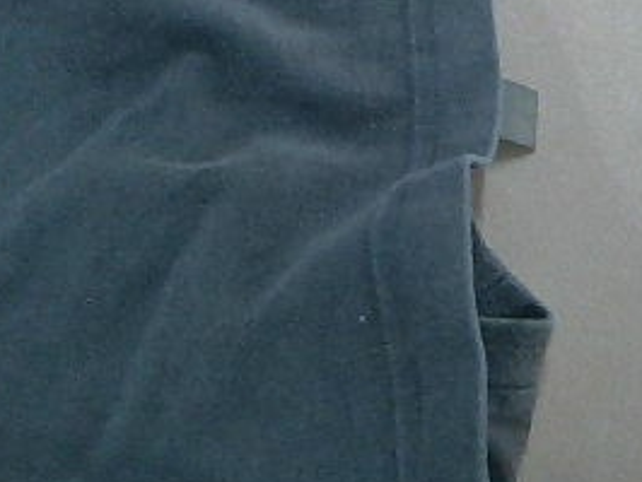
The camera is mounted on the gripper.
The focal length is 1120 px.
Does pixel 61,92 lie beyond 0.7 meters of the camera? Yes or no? no
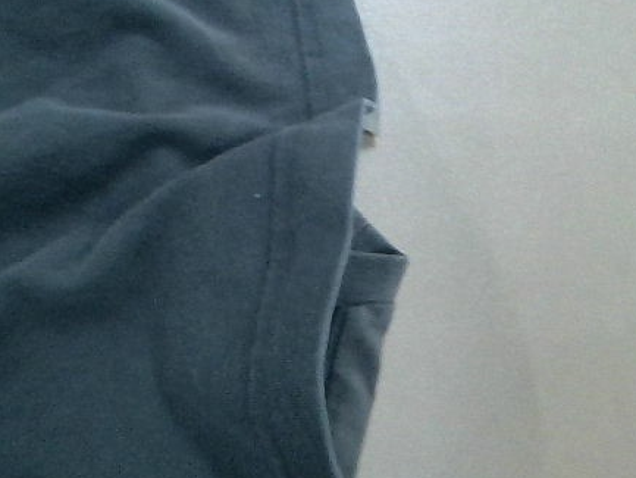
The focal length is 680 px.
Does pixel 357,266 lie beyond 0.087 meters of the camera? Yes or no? yes
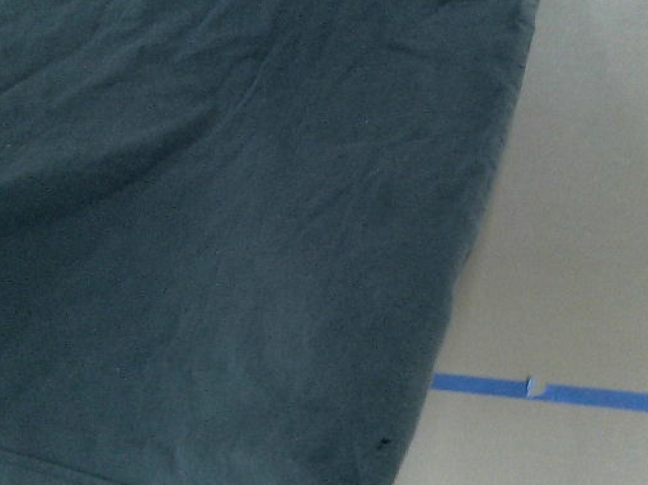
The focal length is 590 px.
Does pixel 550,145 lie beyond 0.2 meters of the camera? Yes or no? yes
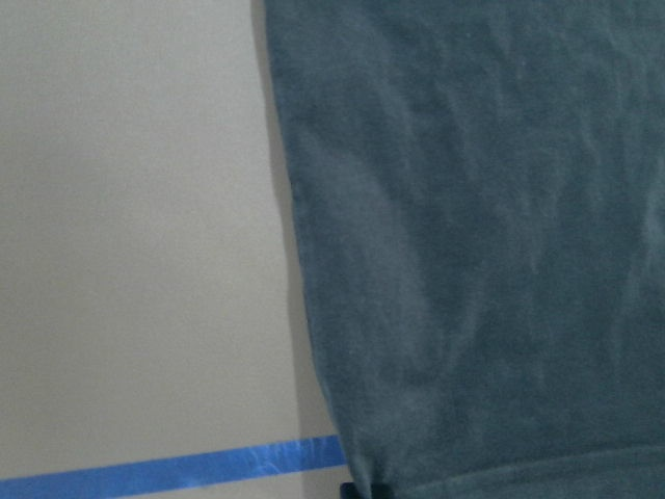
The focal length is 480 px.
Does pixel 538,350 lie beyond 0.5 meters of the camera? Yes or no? no
